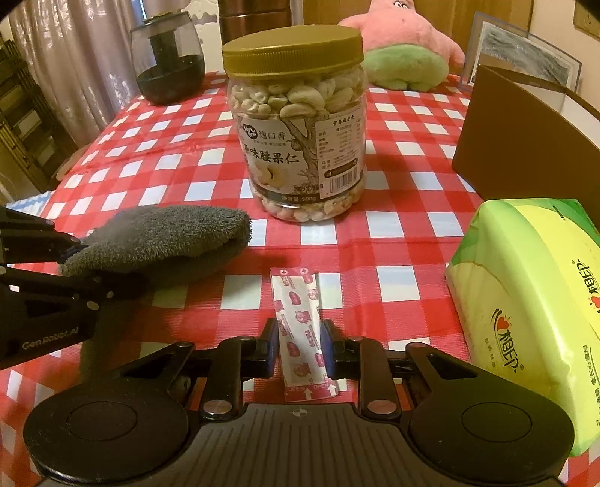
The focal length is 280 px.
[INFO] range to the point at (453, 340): 15.4 cm
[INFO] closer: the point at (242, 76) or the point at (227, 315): the point at (242, 76)
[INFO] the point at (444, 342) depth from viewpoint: 15.4 cm
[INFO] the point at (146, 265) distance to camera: 14.9 cm
